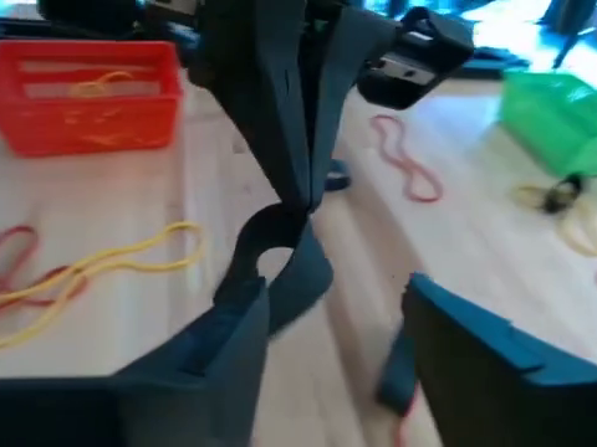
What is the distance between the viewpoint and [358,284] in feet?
0.94

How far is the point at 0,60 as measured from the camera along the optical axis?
0.35 meters

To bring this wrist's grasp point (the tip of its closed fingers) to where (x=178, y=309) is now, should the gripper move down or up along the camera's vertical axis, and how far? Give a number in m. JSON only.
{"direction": "down", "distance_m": 0.036}

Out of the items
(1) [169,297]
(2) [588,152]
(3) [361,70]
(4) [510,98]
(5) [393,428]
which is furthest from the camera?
(4) [510,98]

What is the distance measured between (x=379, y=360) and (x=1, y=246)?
0.26 meters

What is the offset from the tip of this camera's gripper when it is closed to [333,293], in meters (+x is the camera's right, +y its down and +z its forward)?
(0.013, 0.030, 0.169)

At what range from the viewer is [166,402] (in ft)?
0.14

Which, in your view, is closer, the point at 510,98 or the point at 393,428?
the point at 393,428

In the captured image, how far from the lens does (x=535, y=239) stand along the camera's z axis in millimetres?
348

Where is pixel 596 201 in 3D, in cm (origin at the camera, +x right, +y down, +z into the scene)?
(30.2, -2.2, 40.2)

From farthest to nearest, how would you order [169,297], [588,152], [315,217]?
[588,152] → [315,217] → [169,297]

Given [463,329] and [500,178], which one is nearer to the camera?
[463,329]

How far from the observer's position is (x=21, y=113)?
306 mm

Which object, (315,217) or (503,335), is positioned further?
(315,217)

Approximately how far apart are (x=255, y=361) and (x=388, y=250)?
0.24 metres

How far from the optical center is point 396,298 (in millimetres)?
282

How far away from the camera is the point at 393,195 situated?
0.37 m

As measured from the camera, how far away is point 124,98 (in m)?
0.33

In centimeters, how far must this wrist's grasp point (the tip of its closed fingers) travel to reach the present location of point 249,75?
9.6

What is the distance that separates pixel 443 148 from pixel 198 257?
0.965ft

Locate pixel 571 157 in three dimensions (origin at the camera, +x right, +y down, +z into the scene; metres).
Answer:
(0.275, -0.067, 0.400)

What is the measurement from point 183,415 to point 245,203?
28.9 cm

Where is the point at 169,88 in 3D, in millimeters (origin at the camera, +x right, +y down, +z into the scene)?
(-122, -128, 383)

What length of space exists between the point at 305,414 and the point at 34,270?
0.636 ft

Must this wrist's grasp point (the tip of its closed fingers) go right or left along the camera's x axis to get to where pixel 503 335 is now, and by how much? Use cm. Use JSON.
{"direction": "right", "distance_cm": 2.4}

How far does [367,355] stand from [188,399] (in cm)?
21.3

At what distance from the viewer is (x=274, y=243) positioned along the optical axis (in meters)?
0.15
